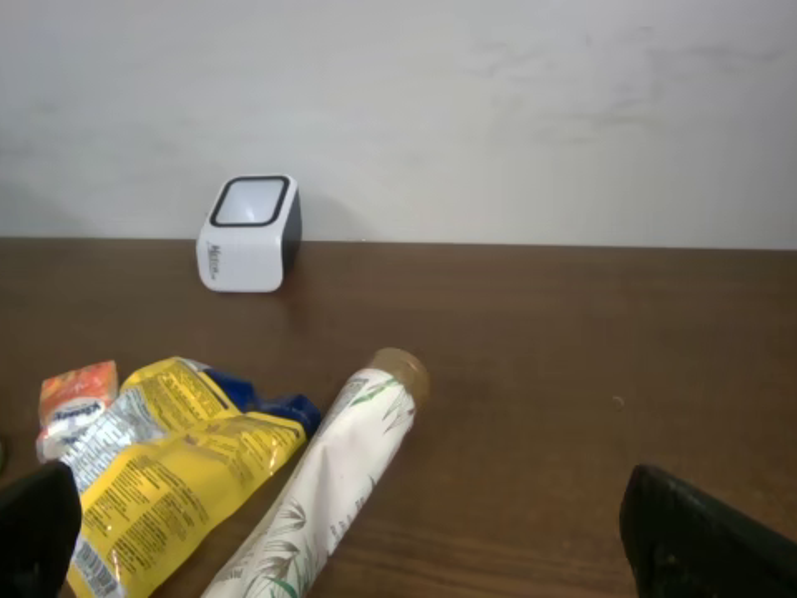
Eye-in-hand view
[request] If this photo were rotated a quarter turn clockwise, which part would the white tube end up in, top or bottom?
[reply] Top.
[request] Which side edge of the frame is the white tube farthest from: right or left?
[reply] Right.
